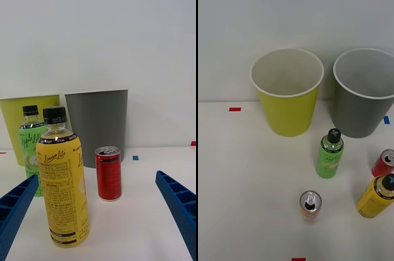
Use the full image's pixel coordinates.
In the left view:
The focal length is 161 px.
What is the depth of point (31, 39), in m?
0.583
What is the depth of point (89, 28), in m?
0.549
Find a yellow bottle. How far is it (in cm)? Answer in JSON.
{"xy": [62, 181], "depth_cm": 21.0}
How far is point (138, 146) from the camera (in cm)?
65.2
